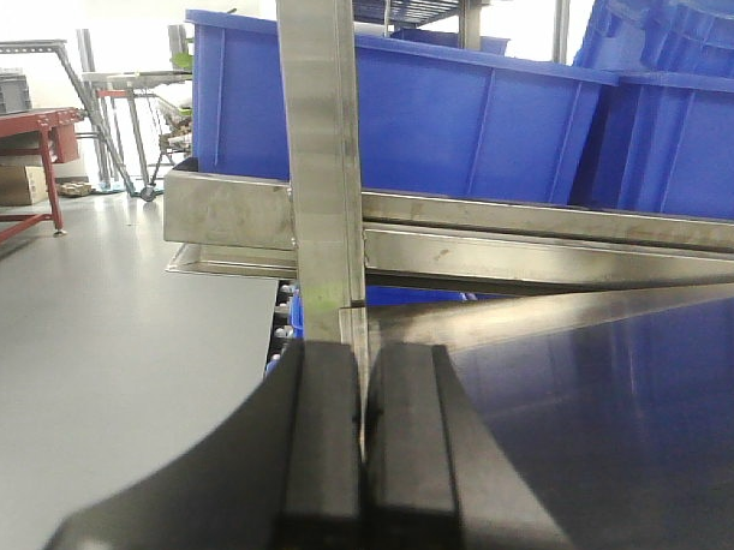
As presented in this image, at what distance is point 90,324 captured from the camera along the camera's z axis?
208.4 centimetres

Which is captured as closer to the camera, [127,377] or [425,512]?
[425,512]

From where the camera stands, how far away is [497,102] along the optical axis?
642 mm

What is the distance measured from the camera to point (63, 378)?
5.608ft

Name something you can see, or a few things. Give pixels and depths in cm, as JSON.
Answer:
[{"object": "rack post", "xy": [320, 171], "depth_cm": 50.7}]

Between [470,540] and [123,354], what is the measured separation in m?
1.960

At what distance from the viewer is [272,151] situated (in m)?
0.623

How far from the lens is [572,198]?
0.753 metres

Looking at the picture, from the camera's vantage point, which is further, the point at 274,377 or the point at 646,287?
the point at 646,287

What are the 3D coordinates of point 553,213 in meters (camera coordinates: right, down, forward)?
(0.184, -0.062, 0.594)

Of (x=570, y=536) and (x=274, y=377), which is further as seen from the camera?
(x=570, y=536)

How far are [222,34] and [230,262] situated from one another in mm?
228

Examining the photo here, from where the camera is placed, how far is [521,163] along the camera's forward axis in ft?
2.215

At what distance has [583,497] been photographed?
30.7 centimetres

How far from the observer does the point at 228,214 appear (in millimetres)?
561

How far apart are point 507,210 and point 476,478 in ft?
1.742

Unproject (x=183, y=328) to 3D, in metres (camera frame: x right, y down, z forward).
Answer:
(-0.634, 0.184, 2.034)
